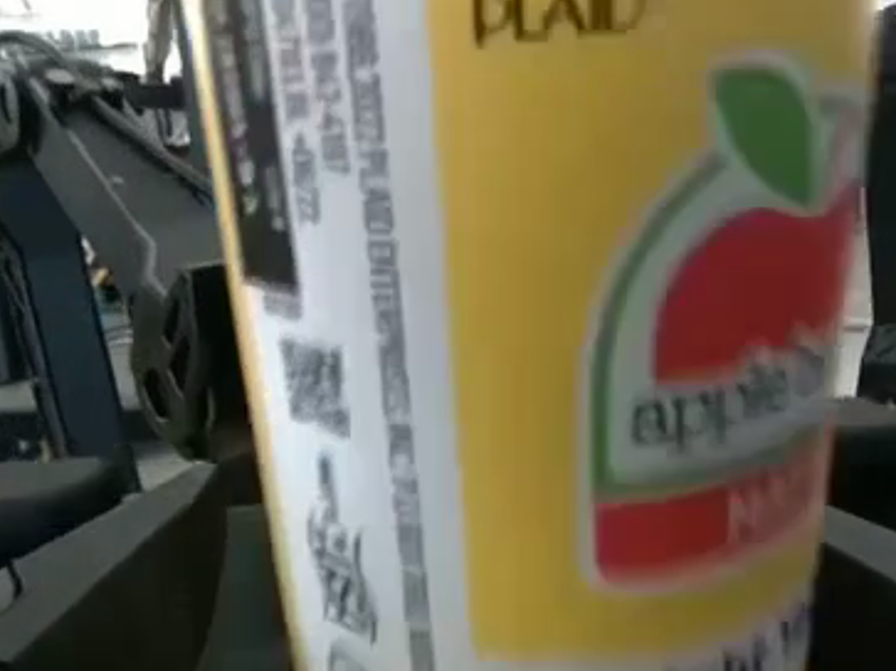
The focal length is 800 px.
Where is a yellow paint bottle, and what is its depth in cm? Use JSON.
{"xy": [534, 99], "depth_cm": 4.4}
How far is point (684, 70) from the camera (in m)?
0.044
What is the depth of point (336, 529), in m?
0.058
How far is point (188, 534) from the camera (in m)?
0.093
